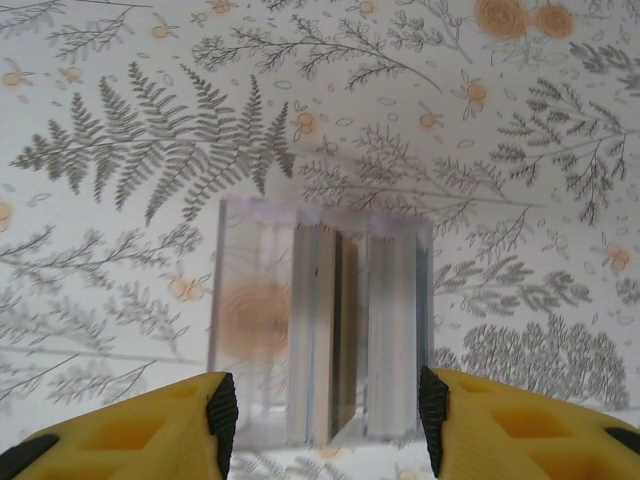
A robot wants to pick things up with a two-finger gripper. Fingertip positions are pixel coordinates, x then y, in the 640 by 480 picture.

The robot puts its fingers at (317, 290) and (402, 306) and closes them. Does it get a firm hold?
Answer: No

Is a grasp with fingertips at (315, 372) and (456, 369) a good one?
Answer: No

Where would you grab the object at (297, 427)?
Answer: [[262, 328], [364, 328]]

